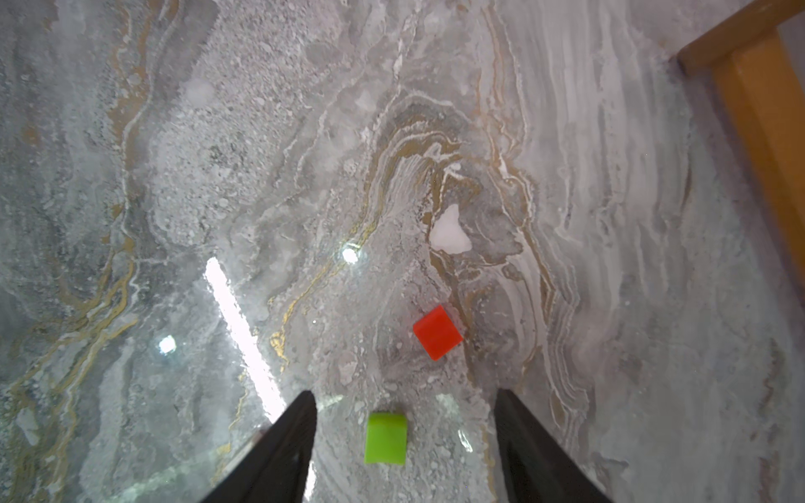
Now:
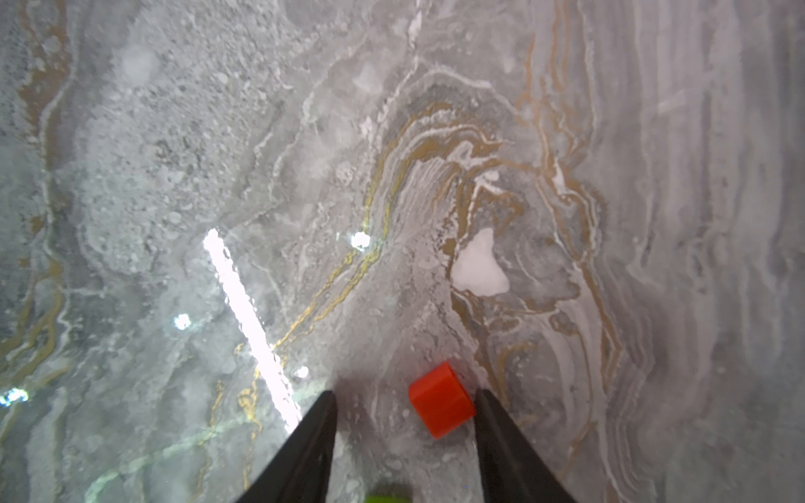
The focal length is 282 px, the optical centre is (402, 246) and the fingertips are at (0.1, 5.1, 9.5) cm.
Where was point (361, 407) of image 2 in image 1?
[365, 342]
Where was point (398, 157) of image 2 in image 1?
[388, 155]
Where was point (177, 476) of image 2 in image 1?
[221, 405]
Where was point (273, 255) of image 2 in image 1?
[298, 228]
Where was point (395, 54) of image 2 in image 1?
[384, 83]
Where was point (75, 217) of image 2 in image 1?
[147, 204]
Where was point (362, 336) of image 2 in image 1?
[364, 287]
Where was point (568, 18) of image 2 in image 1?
[503, 58]
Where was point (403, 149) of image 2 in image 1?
[391, 149]
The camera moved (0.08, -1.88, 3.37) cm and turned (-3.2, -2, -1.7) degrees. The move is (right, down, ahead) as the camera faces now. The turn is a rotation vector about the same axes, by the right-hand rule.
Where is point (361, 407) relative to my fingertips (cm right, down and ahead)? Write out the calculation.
Match in image 1: (365, 342)
Lens distortion: small
Corrected for the turn = (365, 342) rotated by (3.2, 2, 1.7) degrees = (373, 323)
Parallax in y = 323 - 407 = -84 px
Pixels from centre = 323 - 246 = 77 px
Depth = (focal length · move down - pixels from centre · move ahead) / parallax = (282 · (-1.88) - 77 · 3.37) / (-84) = (-530.16 - 259.49) / (-84) = -789.65 / (-84) = 9.4 cm
Right of the camera ≈ -1.4 cm
Down from the camera ≈ 5.0 cm
From the fingertips = (right, down, depth) - fingertips = (-1.4, 5.0, 9.4) - (0.1, 5.1, 9.5) = (-1.5, -0.1, -0.1) cm
If I closed now, would that point be between the fingertips? yes
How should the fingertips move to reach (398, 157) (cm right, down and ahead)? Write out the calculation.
Match in image 1: (388, 155)
Lens distortion: small, but non-square pixels can throw off triangulation
Estimated depth ≈ 9.2 cm
Right of the camera ≈ -0.1 cm
Down from the camera ≈ -2.7 cm
From the fingertips = (right, down, depth) - fingertips = (-0.1, -2.7, 9.2) - (0.1, 5.1, 9.5) = (-0.2, -7.8, -0.3) cm
If I closed now, would that point be between the fingertips? no
